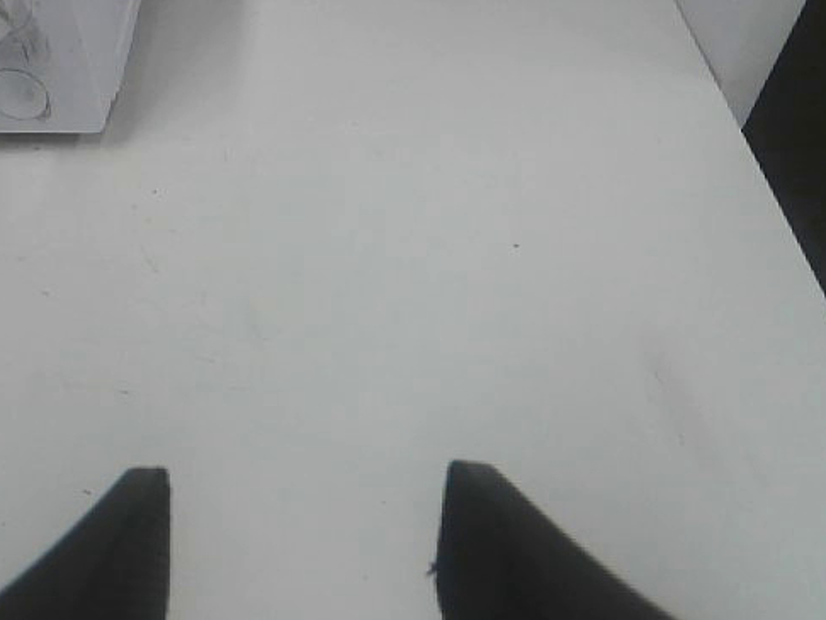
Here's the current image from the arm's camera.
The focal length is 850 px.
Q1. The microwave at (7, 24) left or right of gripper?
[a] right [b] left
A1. [b]

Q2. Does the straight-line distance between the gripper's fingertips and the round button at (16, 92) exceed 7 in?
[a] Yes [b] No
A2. [a]

